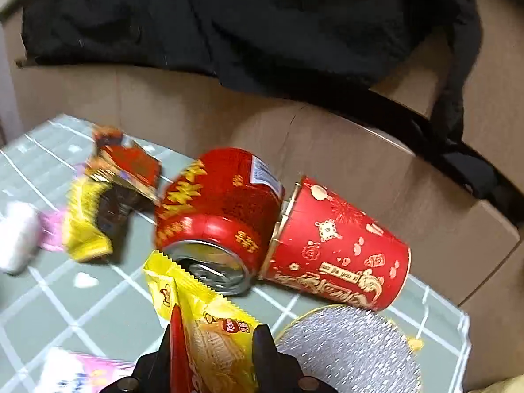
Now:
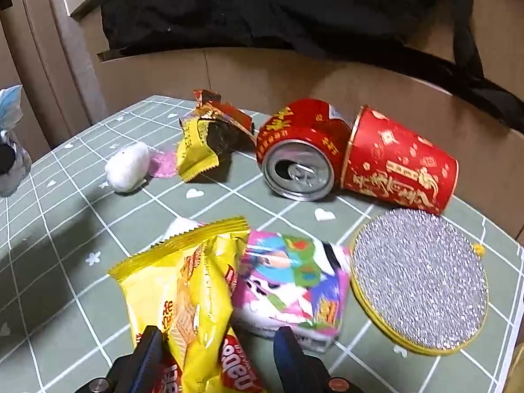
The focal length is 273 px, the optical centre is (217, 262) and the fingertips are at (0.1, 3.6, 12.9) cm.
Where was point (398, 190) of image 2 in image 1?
[331, 291]
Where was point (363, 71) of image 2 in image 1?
[306, 111]
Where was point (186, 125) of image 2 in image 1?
[73, 190]
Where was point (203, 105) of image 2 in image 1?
[96, 158]
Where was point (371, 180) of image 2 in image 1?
[299, 280]
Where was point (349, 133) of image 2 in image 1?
[276, 216]
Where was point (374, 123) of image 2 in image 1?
[311, 207]
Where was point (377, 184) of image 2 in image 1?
[305, 283]
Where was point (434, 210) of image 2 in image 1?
[372, 309]
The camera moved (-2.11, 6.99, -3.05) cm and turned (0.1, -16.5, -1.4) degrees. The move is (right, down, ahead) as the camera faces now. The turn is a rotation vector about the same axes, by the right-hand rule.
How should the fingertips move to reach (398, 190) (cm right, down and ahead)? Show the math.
Same point in image 1: (331, 291)
Lens distortion: too large to triangulate
Depth by eye: about 15.5 cm
Right of the camera: about 12.7 cm
Down from the camera: about -5.0 cm
Offset = (right, down, depth) - fingertips = (12.7, -5.0, 15.5) - (0.1, 3.6, 12.9) = (12.6, -8.6, 2.6) cm
Would closing now pinch that exact spot? no
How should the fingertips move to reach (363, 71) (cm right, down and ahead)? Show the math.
Same point in image 1: (306, 111)
Lens distortion: too large to triangulate
Depth by eye: about 18.2 cm
Right of the camera: about 13.8 cm
Down from the camera: about -18.1 cm
Offset = (right, down, depth) - fingertips = (13.8, -18.1, 18.2) - (0.1, 3.6, 12.9) = (13.7, -21.7, 5.3) cm
Would closing now pinch that exact spot? no
